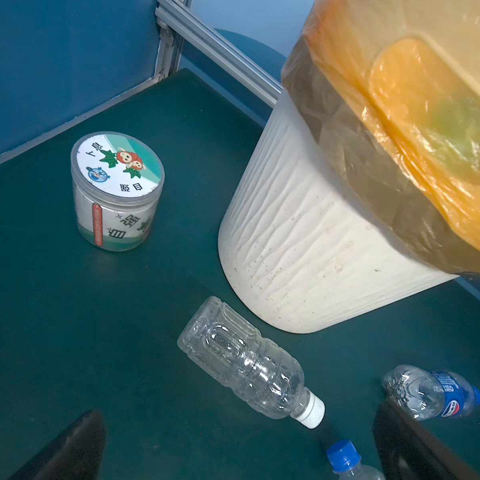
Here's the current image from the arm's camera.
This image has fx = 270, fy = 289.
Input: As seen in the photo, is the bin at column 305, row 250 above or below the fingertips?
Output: Above.
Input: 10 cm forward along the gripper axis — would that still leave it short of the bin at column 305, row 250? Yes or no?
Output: Yes.
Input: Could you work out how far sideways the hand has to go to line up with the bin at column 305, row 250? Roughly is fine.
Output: 6 cm to the right.
